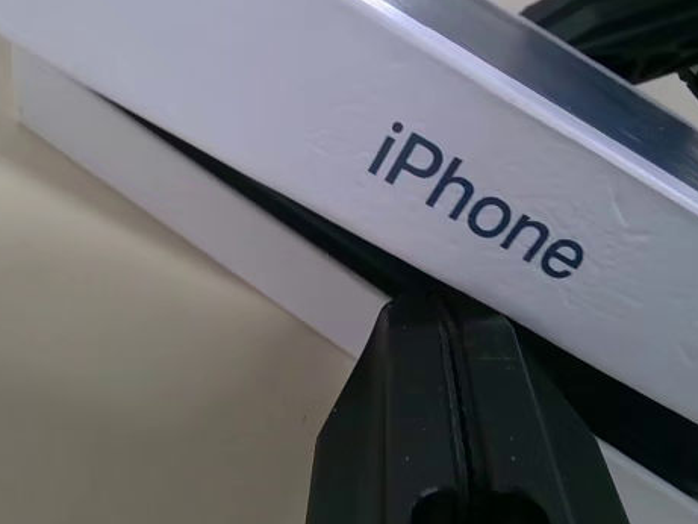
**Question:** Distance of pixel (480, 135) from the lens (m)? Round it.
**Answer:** ~0.07 meters

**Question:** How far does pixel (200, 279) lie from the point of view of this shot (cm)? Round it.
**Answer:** ~13 centimeters

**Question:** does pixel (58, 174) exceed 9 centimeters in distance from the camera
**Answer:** Yes

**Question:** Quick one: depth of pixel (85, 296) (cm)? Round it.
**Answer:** ~12 centimeters

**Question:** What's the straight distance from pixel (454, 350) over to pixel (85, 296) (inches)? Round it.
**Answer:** ~3 inches

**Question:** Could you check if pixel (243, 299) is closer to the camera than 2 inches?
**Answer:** No

